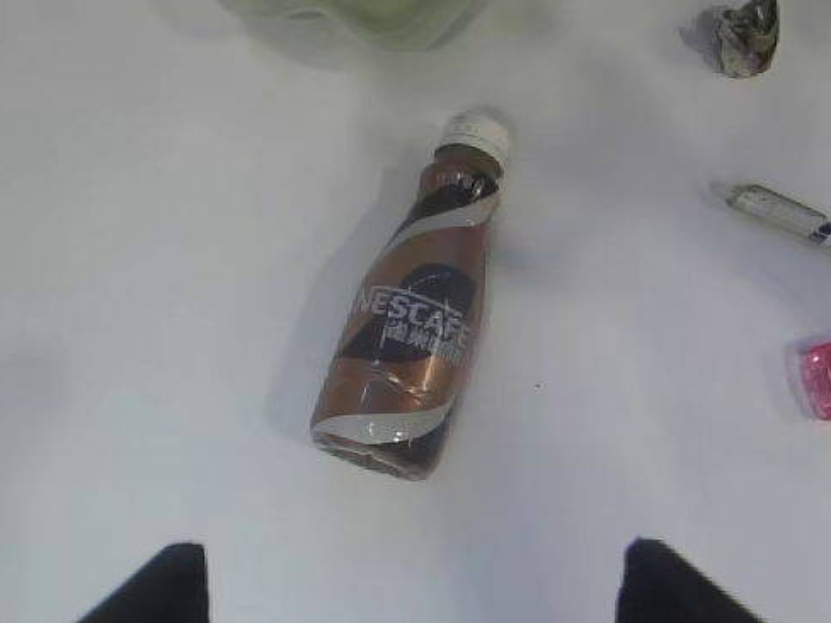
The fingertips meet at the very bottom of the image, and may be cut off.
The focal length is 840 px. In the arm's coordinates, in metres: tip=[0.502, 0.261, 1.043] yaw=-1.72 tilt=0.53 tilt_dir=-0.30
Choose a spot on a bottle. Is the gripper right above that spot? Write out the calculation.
Bottle: at (392, 390)
Spot straight below the gripper: (354, 538)
Gap right in the picture ~ 0.013 m
Gap up in the picture ~ 0.062 m
Picture right, in the arm's axes = (cos(yaw), sin(yaw)) = (cos(-1.72), sin(-1.72)) = (-0.149, -0.989)
Picture up, in the arm's axes = (-sin(yaw), cos(yaw)) = (0.989, -0.149)
Move = gap right * picture right + gap up * picture up = 0.013 * (-0.149, -0.989) + 0.062 * (0.989, -0.149) = (0.059, -0.022) m
Goal = tip + move = (0.502, 0.261) + (0.059, -0.022) = (0.561, 0.239) m
Length of the move = sqrt(0.059**2 + (-0.022)**2) = 0.063 m
Lined up (within 0.02 m)? 0.063 >= 0.02, so no
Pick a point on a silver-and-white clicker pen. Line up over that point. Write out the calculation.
Silver-and-white clicker pen: at (751, 200)
Spot straight below the gripper: (354, 538)
Gap right in the picture ~ 0.194 m
Gap up in the picture ~ 0.167 m
Picture right, in the arm's axes = (cos(yaw), sin(yaw)) = (cos(-1.72), sin(-1.72)) = (-0.149, -0.989)
Picture up, in the arm's axes = (-sin(yaw), cos(yaw)) = (0.989, -0.149)
Move = gap right * picture right + gap up * picture up = 0.194 * (-0.149, -0.989) + 0.167 * (0.989, -0.149) = (0.136, -0.217) m
Goal = tip + move = (0.502, 0.261) + (0.136, -0.217) = (0.638, 0.044) m
Length of the move = sqrt(0.136**2 + (-0.217)**2) = 0.256 m
Lined up to begin with (within 0.02 m)? 0.256 >= 0.02, so no
